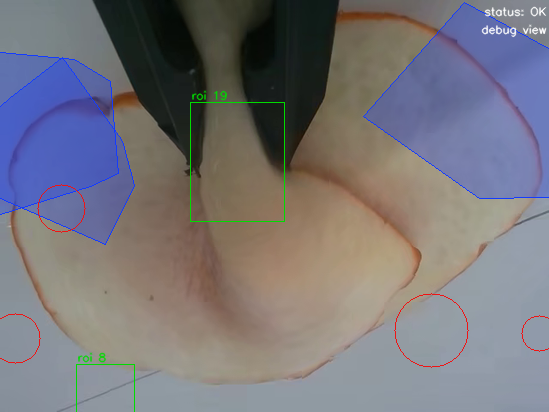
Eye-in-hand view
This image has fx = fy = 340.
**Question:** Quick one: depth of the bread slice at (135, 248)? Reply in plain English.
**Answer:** The bread slice at (135, 248) has a depth from the camera of 10.8 centimeters.

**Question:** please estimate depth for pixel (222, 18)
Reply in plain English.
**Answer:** Measured from the camera, pixel (222, 18) is 6.5 centimeters away.

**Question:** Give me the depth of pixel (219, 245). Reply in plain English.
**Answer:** The camera sees pixel (219, 245) at a depth of 9.2 centimeters.

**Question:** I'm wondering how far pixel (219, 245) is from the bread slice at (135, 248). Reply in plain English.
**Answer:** The 3D distance between the bread slice at (135, 248) and pixel (219, 245) comes to 3.3 centimeters.

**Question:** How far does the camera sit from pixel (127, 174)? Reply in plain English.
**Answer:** The distance between the lens and pixel (127, 174) is 9.8 centimeters.

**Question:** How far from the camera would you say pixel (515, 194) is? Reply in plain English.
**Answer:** Pixel (515, 194) sits 10.6 centimeters from the camera.

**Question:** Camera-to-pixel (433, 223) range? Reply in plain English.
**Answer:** The range from the camera to pixel (433, 223) is 10.6 centimeters.

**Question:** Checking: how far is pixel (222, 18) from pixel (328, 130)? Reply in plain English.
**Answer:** The vector from pixel (222, 18) to pixel (328, 130) has a length of 3.8 centimeters.

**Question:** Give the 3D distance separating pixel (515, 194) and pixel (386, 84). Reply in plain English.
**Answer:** Taking depth into account, pixel (515, 194) and pixel (386, 84) are 5.8 centimeters apart.

